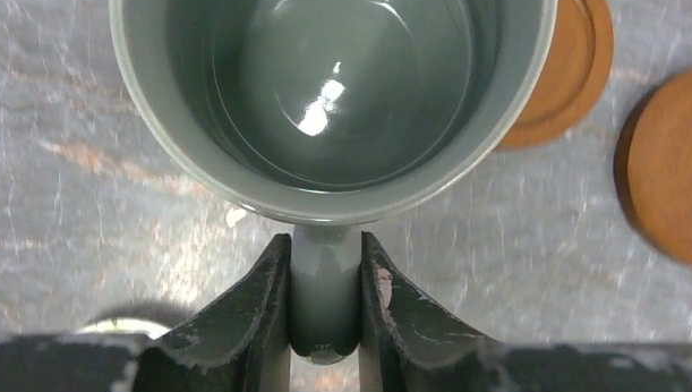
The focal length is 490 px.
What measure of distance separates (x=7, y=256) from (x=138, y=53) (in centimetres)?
18.6

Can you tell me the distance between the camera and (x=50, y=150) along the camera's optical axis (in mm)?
233

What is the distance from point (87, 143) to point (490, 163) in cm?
20.3

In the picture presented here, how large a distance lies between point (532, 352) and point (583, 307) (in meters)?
0.256

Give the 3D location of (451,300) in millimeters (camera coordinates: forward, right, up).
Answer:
(253, 54, -53)

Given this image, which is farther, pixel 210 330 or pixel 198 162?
pixel 198 162

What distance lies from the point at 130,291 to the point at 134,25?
17.0 cm

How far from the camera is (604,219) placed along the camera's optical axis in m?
0.261

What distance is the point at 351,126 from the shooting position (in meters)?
0.146

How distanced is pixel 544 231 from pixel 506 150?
0.047m

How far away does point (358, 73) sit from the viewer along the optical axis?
14.4 cm

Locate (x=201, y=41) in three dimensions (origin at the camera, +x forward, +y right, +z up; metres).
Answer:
(0.132, -0.040, 0.042)

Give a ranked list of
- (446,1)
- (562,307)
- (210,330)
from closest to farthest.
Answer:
(210,330) < (446,1) < (562,307)

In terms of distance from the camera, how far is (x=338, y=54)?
0.471ft

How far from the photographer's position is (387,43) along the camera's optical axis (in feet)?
0.469

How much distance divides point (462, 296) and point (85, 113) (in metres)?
0.210

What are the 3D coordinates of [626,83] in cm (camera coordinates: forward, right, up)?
(26.1, 14.9, 6.0)

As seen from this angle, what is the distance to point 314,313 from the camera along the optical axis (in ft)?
0.290

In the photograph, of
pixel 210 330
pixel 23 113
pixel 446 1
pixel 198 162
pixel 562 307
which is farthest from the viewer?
pixel 562 307

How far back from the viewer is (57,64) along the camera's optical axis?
0.765ft

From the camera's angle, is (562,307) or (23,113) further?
(562,307)

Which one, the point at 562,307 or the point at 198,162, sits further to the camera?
the point at 562,307

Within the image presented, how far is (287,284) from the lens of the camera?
0.102m
